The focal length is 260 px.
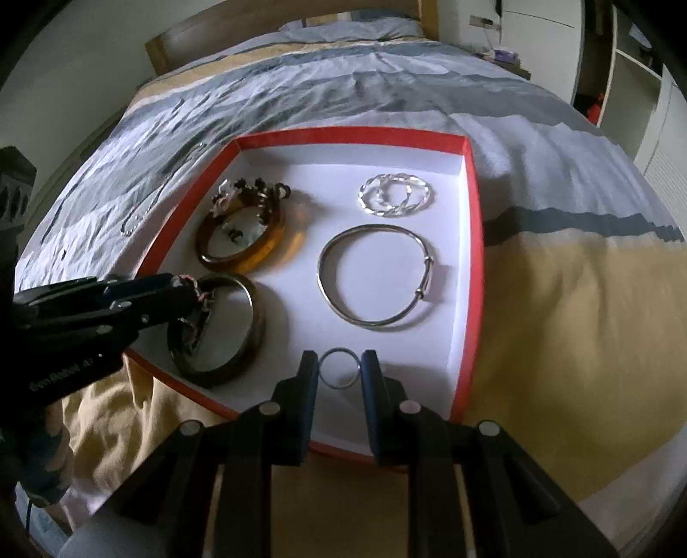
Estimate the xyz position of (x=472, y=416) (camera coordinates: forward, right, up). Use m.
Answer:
(0.103, 0.064, -0.061)

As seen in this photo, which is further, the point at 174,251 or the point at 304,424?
the point at 174,251

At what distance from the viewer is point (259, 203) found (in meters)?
0.188

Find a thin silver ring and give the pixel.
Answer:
[338, 368]

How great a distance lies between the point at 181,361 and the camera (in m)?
0.142

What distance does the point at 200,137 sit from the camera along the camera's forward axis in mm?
324

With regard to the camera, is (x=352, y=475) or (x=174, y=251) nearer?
(x=352, y=475)

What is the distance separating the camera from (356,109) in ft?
0.873

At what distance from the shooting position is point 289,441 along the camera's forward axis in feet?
0.222

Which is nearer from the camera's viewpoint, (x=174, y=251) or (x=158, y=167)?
(x=174, y=251)

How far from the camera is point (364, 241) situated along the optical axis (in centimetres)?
16.7

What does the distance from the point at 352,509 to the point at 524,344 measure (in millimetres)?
118

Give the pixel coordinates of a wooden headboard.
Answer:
[274,25]

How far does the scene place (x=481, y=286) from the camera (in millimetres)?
100

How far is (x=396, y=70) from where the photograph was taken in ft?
1.284

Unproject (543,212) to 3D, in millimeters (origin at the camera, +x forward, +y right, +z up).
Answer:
(145, 150, 56)

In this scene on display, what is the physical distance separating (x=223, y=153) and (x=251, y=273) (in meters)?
0.124

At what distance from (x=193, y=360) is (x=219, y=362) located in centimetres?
2.0

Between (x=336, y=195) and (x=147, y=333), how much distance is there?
0.573 feet
